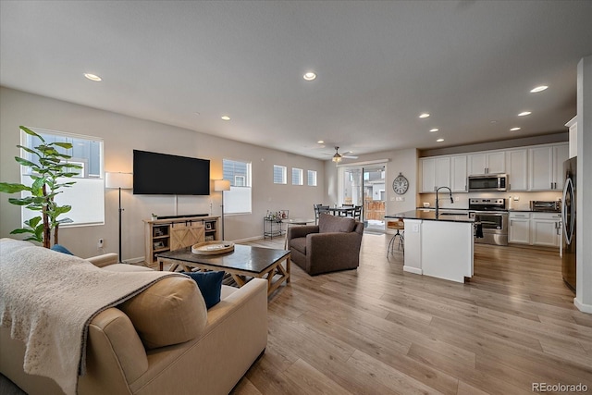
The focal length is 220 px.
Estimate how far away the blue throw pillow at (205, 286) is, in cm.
129.0
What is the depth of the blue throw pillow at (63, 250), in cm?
174.7
